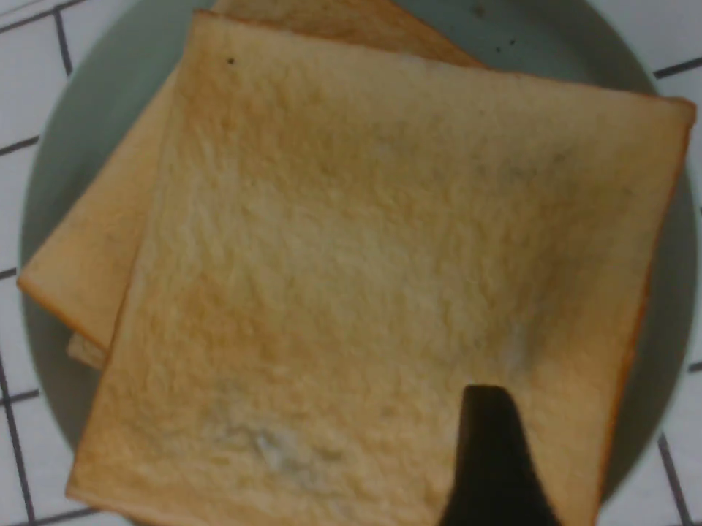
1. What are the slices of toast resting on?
The slices of toast are resting on a round, grey-green plate.
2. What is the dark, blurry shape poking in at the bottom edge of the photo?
It looks like a finger or jaw of the gripper.
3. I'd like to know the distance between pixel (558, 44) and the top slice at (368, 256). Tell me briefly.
About 0.088 meters apart.
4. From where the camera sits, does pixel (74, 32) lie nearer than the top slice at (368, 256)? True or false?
False
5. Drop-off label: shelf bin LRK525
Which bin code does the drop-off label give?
The drop-off label gives the bin code LRK525.
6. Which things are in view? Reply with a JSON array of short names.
["toast slices", "plate", "white surface with dark grid lines", "gripper finger"]
